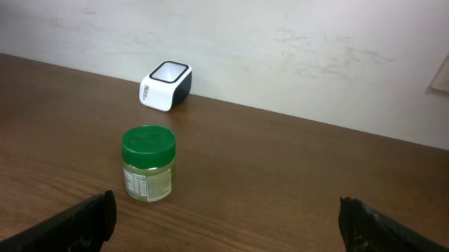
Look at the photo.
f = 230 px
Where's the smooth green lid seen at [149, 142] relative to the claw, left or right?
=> left
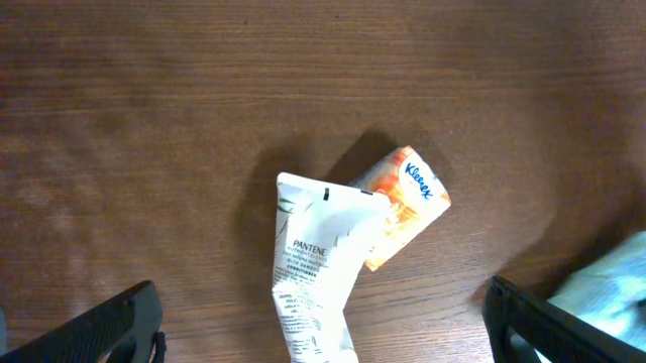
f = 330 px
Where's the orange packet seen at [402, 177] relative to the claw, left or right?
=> right
